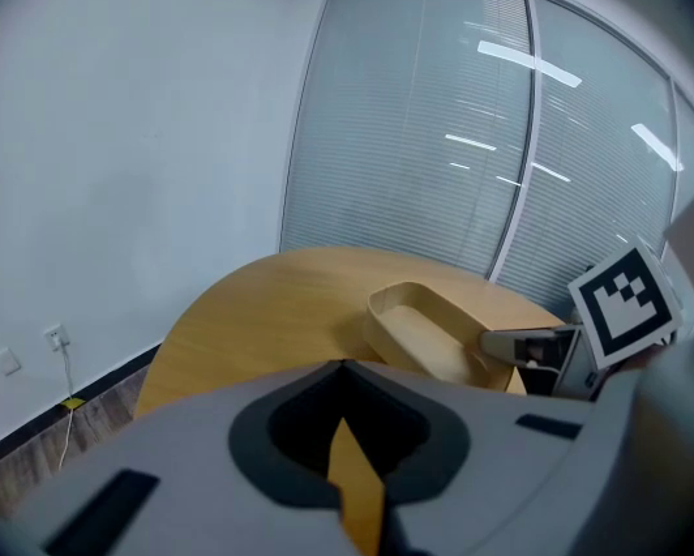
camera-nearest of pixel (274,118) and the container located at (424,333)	the container located at (424,333)
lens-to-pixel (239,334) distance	8.4 inches
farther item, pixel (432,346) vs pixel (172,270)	pixel (172,270)
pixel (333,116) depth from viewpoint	28.0 inches
